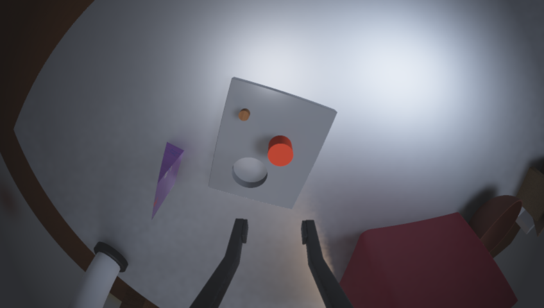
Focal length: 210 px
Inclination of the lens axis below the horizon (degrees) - 63°
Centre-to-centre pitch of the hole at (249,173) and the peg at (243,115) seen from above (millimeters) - 62 mm
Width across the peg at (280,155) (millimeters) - 22 mm
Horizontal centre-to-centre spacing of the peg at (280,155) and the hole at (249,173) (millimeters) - 43 mm
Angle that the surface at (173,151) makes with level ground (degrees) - 90°
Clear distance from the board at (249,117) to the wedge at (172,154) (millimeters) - 35 mm
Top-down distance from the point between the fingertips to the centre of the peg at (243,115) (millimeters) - 60 mm
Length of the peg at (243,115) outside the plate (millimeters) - 8 mm
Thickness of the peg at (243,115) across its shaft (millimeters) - 9 mm
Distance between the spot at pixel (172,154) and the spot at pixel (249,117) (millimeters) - 88 mm
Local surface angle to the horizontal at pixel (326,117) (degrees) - 0°
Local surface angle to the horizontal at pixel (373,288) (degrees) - 90°
